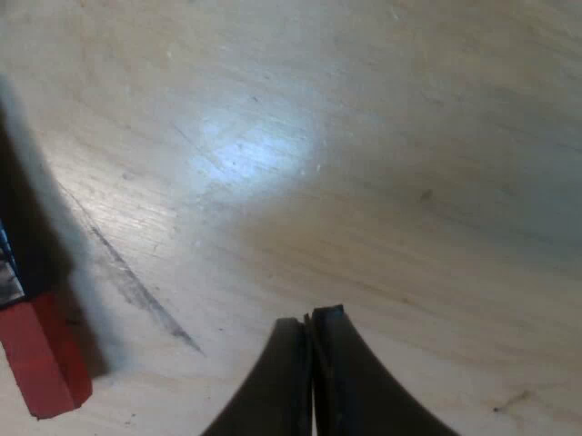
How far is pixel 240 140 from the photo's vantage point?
0.214 meters

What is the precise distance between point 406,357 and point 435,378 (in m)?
0.015

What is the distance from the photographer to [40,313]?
8.24 inches

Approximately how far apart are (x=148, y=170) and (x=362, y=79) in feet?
0.294

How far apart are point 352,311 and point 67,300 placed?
11.8cm

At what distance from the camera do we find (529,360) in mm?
227

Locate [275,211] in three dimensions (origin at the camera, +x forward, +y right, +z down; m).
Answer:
(0.219, -0.009, -0.007)

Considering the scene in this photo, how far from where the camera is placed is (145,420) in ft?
0.797

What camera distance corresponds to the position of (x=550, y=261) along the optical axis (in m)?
0.217

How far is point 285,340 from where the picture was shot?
102 mm

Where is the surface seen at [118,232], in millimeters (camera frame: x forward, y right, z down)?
(225, -73, 2)

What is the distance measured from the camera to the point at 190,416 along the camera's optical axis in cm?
24.1

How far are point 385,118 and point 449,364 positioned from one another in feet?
0.340

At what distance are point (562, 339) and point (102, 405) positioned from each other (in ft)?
0.636

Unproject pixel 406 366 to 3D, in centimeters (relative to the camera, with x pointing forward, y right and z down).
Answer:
(23.0, 4.5, 5.7)

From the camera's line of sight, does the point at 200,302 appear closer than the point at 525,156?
No

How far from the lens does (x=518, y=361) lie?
0.227 metres

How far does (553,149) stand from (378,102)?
6.7 cm

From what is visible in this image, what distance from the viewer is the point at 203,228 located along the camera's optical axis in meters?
0.223
